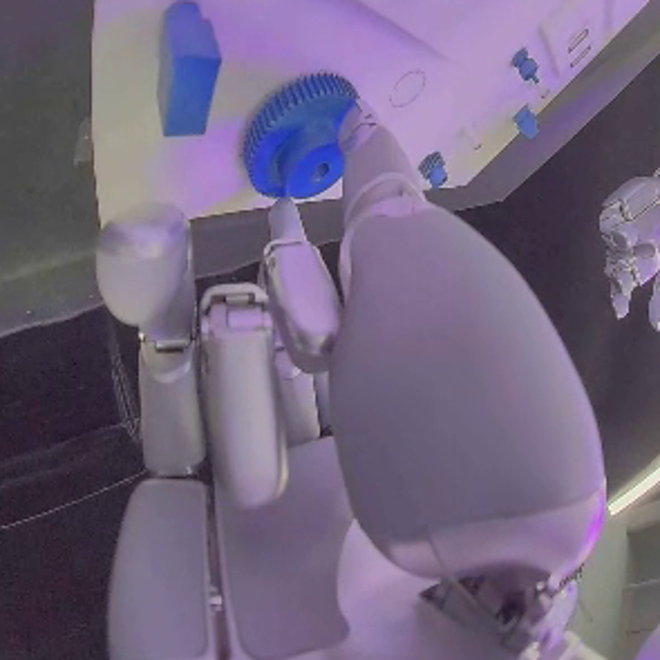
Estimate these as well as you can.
Give me the range from the camera to the point at (314, 25). No need to be exact.
The camera is 83 millimeters from the point at (314, 25).
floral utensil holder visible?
No.
Where in the image do you see a gear, and how far from the camera (in mm)? (Use "None" if it's out of view.)
(300, 135), 109 millimeters
Depth of the point at (133, 115) from the viewer? No need to be exact.
That's 82 millimeters.
